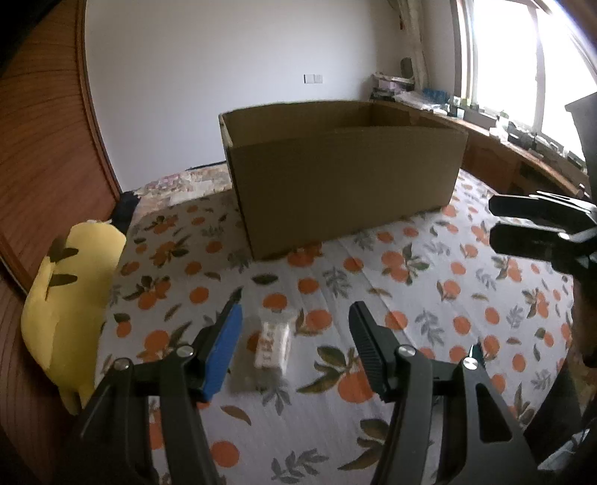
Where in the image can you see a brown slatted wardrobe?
[40, 157]

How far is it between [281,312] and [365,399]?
10.0 centimetres

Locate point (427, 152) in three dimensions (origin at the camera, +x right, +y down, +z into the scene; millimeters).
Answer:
(150, -110, 215)

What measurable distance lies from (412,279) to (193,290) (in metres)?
0.220

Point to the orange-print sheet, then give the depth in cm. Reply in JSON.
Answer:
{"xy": [428, 298], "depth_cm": 18.7}

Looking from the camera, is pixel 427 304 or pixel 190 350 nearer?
pixel 190 350

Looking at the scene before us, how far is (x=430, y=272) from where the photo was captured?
0.209m

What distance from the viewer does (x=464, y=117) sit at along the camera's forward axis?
4.011 feet

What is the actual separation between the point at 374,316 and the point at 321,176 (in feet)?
0.424

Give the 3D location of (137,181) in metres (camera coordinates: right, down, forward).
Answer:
(-1.457, -0.602, 1.667)

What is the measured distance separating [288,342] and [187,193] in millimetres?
949

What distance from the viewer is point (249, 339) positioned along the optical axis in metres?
0.172

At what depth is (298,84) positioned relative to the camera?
1613 millimetres

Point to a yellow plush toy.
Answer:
(71, 298)

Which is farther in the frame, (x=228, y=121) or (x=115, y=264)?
(x=115, y=264)

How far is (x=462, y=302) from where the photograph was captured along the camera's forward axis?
177 millimetres

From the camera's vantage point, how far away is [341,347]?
0.162 meters

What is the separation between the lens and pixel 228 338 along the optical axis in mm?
92

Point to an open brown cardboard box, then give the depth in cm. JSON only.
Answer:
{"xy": [343, 179], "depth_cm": 20.4}

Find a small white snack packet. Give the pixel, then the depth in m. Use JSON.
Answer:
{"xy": [272, 347], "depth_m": 0.152}

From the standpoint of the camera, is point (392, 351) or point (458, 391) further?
point (392, 351)

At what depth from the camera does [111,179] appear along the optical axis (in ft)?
2.520
